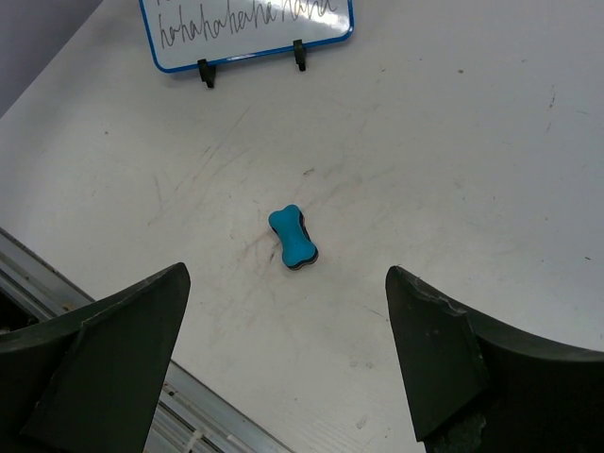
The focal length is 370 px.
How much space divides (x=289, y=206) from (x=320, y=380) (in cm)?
19.3

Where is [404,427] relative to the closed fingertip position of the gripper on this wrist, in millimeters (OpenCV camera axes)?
(101, 164, 190)

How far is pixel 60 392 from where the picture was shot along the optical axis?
69 mm

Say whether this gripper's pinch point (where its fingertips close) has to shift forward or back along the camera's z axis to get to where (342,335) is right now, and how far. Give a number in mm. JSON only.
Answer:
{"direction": "forward", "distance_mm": 234}

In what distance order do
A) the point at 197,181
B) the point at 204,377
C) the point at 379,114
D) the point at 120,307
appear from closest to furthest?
the point at 120,307 < the point at 204,377 < the point at 379,114 < the point at 197,181

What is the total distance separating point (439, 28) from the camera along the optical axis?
501 mm

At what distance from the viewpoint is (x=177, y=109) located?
1.858 ft

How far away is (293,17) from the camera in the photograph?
0.51m

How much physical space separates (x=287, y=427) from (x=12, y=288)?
440 millimetres

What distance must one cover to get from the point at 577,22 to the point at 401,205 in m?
0.32

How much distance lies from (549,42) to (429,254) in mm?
314

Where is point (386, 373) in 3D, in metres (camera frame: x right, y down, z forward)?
(0.082, 0.138, 0.360)

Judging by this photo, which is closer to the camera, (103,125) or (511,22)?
(511,22)

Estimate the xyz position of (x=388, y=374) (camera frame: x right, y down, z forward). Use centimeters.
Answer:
(8.4, 13.9, 35.9)

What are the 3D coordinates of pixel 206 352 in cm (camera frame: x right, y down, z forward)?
(-10.7, 13.4, 41.2)

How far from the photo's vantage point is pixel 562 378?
0.171 feet

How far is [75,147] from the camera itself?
0.59 meters

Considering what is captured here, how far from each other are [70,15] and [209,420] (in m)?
0.82

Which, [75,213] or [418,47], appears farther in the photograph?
[75,213]

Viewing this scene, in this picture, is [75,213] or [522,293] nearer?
[522,293]

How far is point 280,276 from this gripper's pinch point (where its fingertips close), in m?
0.28

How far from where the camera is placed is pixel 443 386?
9.4 cm

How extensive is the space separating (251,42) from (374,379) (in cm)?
47.2

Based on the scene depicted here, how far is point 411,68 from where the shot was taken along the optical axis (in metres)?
0.49

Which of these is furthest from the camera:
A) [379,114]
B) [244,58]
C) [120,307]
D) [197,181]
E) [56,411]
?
[244,58]

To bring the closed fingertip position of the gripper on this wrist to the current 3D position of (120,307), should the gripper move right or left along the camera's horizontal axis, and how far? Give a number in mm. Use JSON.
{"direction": "left", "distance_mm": 41}

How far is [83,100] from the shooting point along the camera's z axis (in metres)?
0.63
